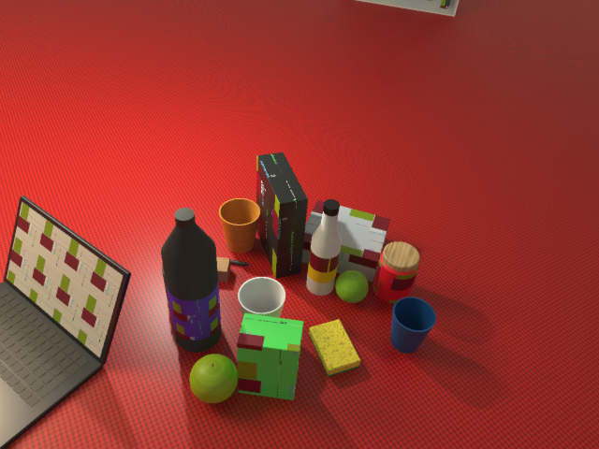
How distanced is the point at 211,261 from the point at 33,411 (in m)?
0.39

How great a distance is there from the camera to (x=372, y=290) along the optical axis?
3.552 feet

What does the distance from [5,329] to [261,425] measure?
0.51 metres

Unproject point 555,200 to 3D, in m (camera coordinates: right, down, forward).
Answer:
(0.706, -0.066, 1.363)

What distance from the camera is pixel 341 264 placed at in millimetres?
1091

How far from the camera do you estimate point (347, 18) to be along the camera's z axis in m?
2.25

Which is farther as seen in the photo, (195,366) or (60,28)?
(60,28)

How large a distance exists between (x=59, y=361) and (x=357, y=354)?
53.8 cm

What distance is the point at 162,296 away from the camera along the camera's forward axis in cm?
103.4

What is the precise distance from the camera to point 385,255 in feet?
3.29

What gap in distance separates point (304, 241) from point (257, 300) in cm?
17.6

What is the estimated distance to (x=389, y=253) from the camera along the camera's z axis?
100.7 cm

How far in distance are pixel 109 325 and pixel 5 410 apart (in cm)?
20.4

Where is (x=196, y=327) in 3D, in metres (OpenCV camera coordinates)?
(-0.184, 0.184, 0.889)

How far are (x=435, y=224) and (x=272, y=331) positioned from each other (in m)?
0.62

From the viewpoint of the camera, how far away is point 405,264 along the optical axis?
0.99 metres

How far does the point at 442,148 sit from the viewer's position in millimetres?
1517

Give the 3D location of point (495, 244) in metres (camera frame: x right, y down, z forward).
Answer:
(0.482, 0.050, 1.216)

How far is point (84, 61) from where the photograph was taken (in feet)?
5.80
